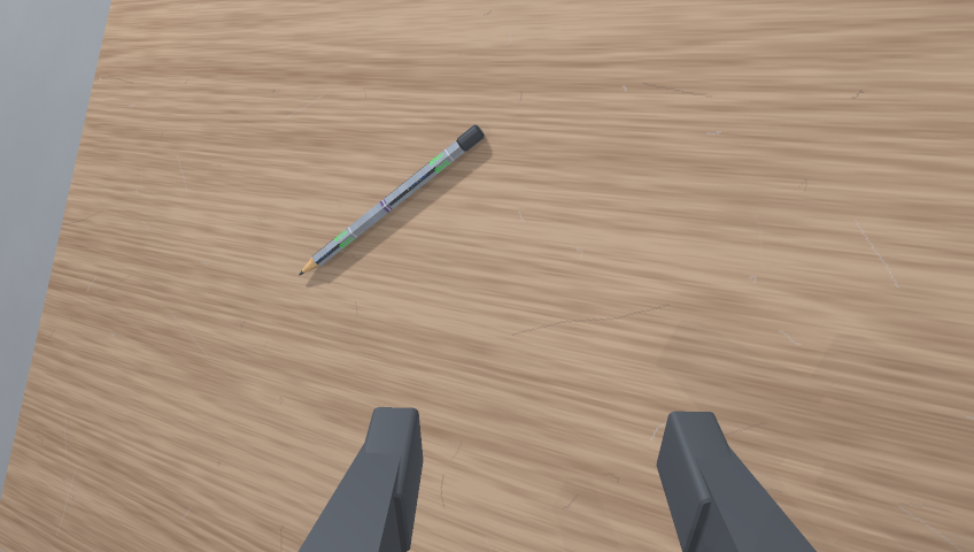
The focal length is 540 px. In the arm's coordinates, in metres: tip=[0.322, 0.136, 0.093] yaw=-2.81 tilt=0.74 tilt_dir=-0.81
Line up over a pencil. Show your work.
Pencil: at (396, 197)
Spot straight below the gripper: (609, 395)
Error right in the image ≈ -0.093 m
Error up in the image ≈ 0.085 m
Image right, in the arm's axes = (cos(yaw), sin(yaw)) = (cos(-2.81), sin(-2.81)) = (-0.946, -0.326)
Image up, in the arm's axes = (-sin(yaw), cos(yaw)) = (0.326, -0.946)
Move = error right × image right + error up × image up = -0.093 × (-0.946, -0.326) + 0.085 × (0.326, -0.946) = (0.116, -0.050) m
Goal = tip + move = (0.322, 0.136) + (0.116, -0.050) = (0.438, 0.086) m
Length of the move = √(0.116² + (-0.050)²) = 0.126 m
Lined up before the move (within 0.02 m)? 0.126 ≥ 0.02, so no
